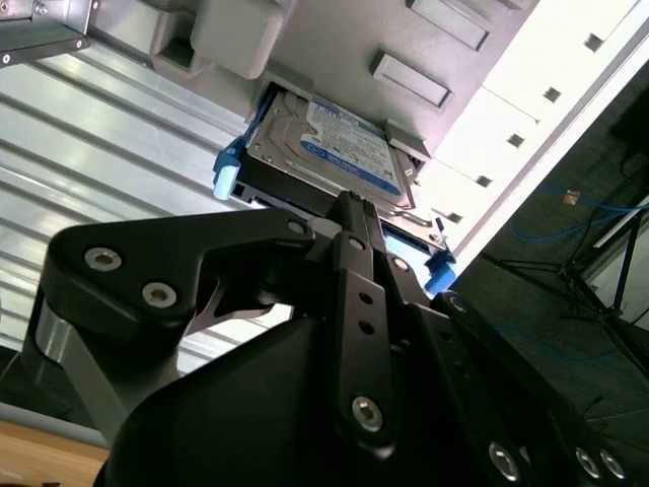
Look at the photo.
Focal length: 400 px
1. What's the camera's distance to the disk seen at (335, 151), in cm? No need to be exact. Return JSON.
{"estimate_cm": 21}
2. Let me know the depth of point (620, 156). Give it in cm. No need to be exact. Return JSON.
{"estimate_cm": 113}
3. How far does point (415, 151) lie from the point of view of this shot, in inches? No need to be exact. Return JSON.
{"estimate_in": 11}
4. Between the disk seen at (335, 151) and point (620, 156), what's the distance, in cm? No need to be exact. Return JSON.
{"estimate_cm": 126}
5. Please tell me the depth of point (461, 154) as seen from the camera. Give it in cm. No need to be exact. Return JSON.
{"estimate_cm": 32}
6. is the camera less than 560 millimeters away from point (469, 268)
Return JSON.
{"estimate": false}
